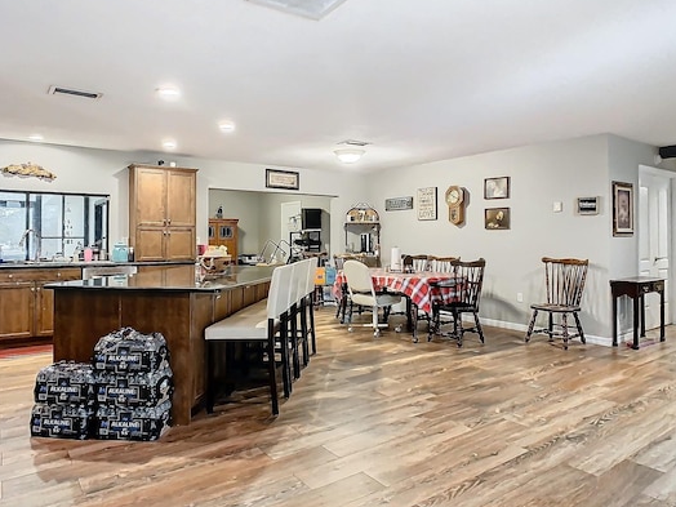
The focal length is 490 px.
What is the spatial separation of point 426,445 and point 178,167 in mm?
5200

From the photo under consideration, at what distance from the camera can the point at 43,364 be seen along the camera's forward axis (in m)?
4.67

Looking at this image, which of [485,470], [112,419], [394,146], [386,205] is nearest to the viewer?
[485,470]

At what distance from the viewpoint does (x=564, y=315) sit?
5317mm

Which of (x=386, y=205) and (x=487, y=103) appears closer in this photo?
(x=487, y=103)

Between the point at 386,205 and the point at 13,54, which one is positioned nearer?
the point at 13,54

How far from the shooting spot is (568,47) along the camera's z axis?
298 cm

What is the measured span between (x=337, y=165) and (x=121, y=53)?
491cm

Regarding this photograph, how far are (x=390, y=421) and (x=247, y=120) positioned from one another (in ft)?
10.4

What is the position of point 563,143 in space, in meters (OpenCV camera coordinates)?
(2.67, -1.30, 5.79)

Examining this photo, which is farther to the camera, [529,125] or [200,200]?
[200,200]

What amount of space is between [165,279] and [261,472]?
1.78 meters

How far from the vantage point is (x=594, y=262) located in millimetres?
5520

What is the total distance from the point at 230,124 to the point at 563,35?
3243mm

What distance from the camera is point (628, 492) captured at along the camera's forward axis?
2.24 metres

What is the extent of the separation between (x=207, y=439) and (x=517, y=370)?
9.00 feet

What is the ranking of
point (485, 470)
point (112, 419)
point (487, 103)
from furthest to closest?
point (487, 103), point (112, 419), point (485, 470)

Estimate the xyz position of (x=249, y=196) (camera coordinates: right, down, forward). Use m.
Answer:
(-2.16, -1.39, 12.14)

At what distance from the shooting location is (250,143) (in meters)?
6.05

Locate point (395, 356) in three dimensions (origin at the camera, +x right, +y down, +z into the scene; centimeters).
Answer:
(57, 102, 488)

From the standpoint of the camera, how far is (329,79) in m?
3.60

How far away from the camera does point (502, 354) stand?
196 inches

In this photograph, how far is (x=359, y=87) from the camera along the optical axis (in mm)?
3771
